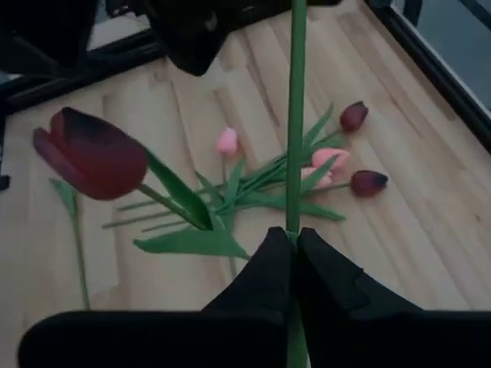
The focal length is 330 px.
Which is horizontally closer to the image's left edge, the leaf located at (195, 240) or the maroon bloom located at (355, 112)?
The leaf.

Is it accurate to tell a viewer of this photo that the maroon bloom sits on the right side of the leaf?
Yes.

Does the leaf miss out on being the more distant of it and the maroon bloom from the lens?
Yes.

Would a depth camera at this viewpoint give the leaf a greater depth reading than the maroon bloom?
No.

